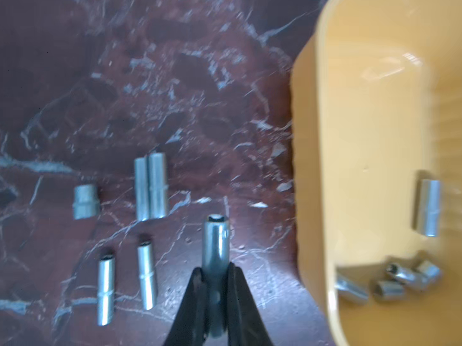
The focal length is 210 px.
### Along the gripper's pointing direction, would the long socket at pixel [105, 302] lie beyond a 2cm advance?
Yes

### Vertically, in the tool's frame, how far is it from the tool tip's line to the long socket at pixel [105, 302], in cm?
Down: 8.1cm

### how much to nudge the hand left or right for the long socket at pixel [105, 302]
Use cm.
Left: 8.5cm

